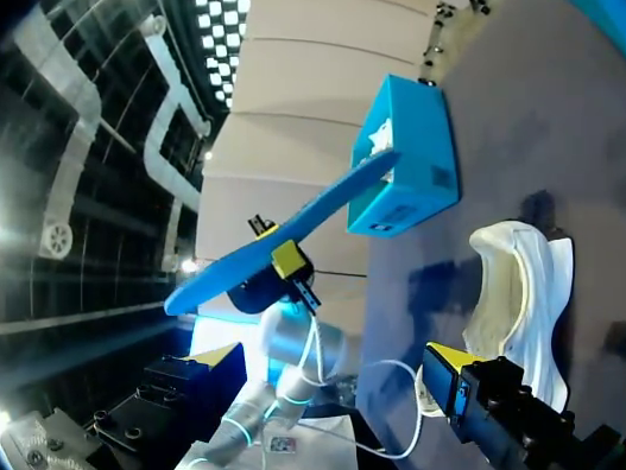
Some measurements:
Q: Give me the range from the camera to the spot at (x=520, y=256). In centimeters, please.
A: 16.8
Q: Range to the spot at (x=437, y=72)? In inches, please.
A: 71.6
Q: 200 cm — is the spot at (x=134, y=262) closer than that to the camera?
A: Nope
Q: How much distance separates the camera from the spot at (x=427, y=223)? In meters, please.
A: 0.531
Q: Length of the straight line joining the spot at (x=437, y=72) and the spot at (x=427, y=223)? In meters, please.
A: 2.214
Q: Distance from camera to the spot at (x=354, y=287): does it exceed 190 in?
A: Nope
